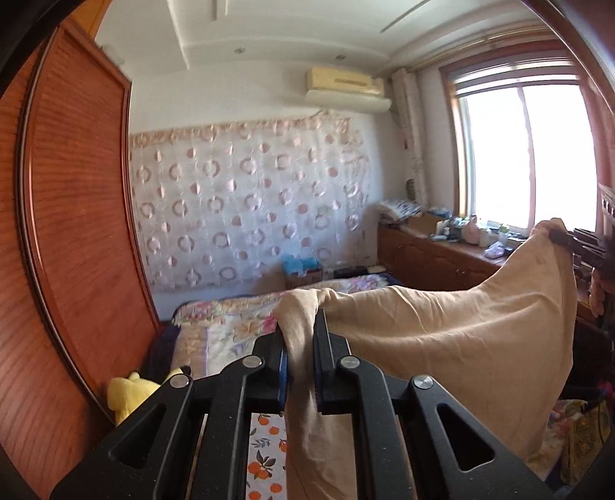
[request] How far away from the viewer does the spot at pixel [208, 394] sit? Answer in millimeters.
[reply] 65mm.
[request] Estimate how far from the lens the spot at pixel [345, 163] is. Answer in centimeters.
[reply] 206.3cm.
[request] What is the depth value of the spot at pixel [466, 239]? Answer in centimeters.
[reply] 156.5cm.
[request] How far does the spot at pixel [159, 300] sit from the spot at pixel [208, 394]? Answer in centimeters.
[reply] 225.3cm.
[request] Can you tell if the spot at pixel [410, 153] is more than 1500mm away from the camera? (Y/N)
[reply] Y.
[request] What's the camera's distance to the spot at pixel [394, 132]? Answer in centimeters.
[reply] 213.7cm.
